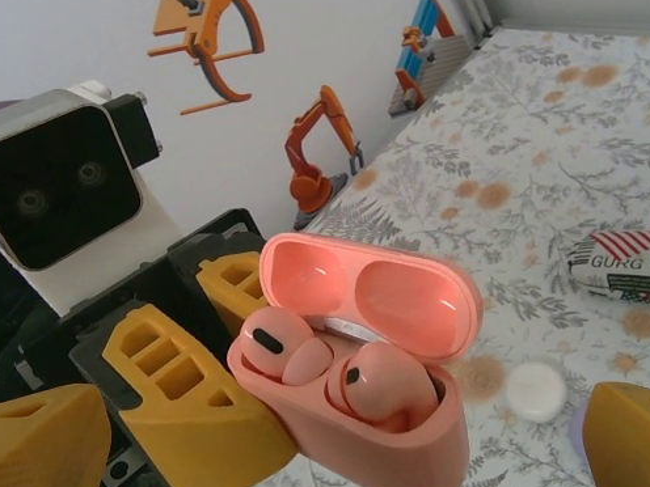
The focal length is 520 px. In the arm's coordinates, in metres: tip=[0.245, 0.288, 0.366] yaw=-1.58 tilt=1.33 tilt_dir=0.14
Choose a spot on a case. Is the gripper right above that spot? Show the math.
Case: at (418, 301)
Going straight down, the gripper lands at: (371, 429)
Offset right in the picture ≈ 0.015 m
Offset up in the picture ≈ 0.022 m
Picture right, in the arm's axes = (cos(yaw), sin(yaw)) = (cos(-1.58), sin(-1.58)) = (-0.009, -1.000)
Picture up, in the arm's axes = (-sin(yaw), cos(yaw)) = (1.000, -0.009)
Move = offset right × picture right + offset up × picture up = 0.015 × (-0.009, -1.000) + 0.022 × (1.000, -0.009) = (0.022, -0.015) m
Target = tip + move = (0.245, 0.288) + (0.022, -0.015) = (0.267, 0.273) m
Length of the move = √(0.022² + (-0.015)²) = 0.027 m
Lined up (within 0.02 m)? 0.027 ≥ 0.02, so no
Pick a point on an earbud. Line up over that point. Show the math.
Earbud: at (282, 347)
Going straight down, the gripper lands at: (371, 429)
Offset right in the picture ≈ -0.017 m
Offset up in the picture ≈ 0.020 m
Picture right, in the arm's axes = (cos(yaw), sin(yaw)) = (cos(-1.58), sin(-1.58)) = (-0.009, -1.000)
Picture up, in the arm's axes = (-sin(yaw), cos(yaw)) = (1.000, -0.009)
Move = offset right × picture right + offset up × picture up = -0.017 × (-0.009, -1.000) + 0.020 × (1.000, -0.009) = (0.020, 0.017) m
Target = tip + move = (0.245, 0.288) + (0.020, 0.017) = (0.265, 0.305) m
Length of the move = √(0.020² + 0.017²) = 0.026 m
Lined up before the move (within 0.02 m)? 0.026 ≥ 0.02, so no
